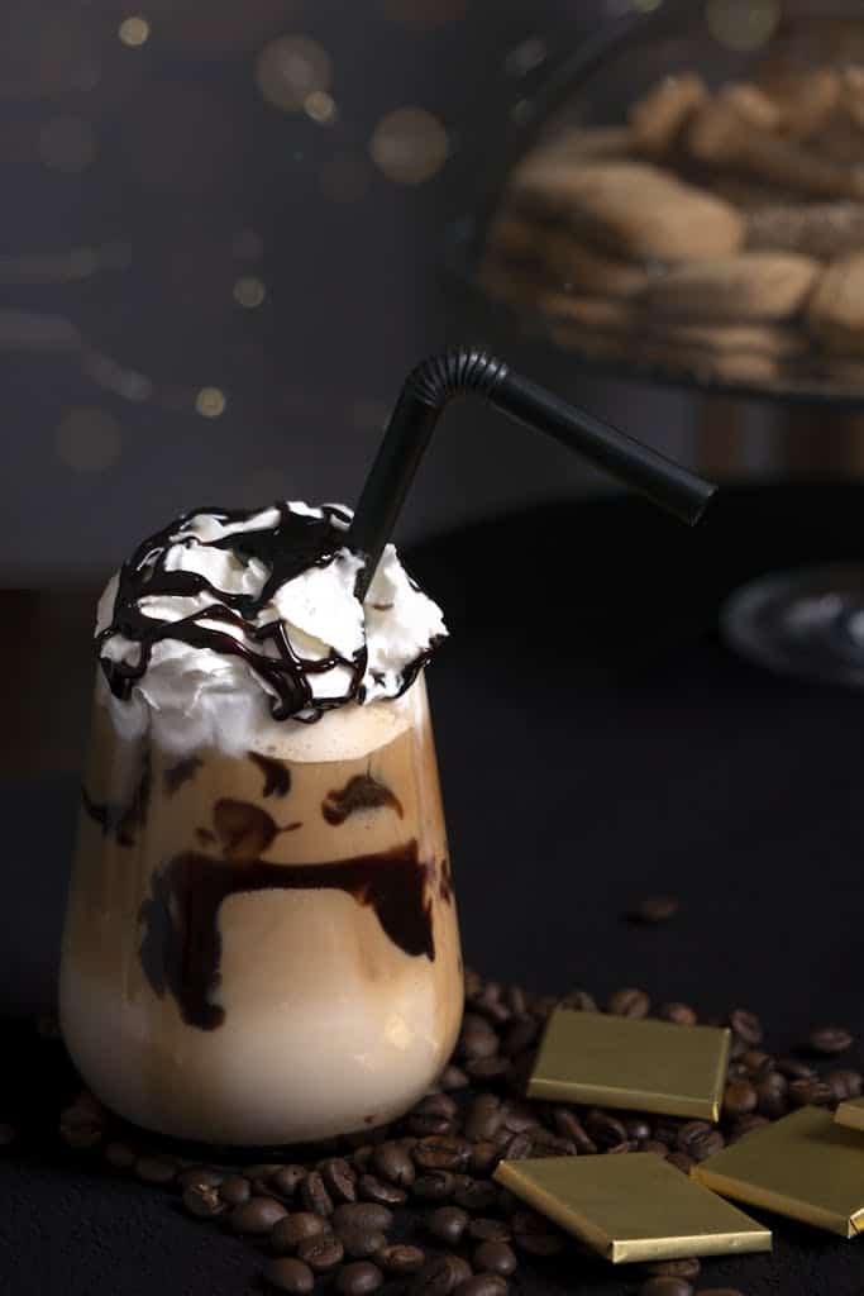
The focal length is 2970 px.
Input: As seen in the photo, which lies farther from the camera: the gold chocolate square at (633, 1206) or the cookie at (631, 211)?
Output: the cookie
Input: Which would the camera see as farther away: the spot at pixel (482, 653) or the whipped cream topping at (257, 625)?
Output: the spot at pixel (482, 653)
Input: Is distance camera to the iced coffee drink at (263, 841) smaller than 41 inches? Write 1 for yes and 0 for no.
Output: 1
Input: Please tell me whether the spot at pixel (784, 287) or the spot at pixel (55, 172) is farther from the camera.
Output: the spot at pixel (55, 172)
